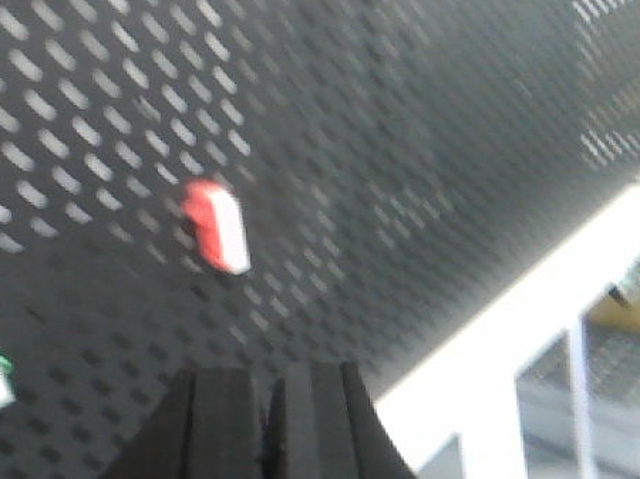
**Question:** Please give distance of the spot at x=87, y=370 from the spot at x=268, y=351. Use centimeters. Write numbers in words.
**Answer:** Eleven centimetres

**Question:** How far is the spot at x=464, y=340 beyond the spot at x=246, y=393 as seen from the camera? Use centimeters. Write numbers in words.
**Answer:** Forty-two centimetres

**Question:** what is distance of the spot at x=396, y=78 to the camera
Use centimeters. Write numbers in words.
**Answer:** Forty-three centimetres

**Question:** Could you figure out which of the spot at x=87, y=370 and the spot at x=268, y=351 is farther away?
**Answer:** The spot at x=268, y=351

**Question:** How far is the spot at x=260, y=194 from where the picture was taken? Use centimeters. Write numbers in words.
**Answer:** Thirty-seven centimetres

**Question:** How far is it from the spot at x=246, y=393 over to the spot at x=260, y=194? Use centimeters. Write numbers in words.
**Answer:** Twenty-seven centimetres

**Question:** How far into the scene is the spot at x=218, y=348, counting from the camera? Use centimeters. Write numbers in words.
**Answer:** Thirty-six centimetres

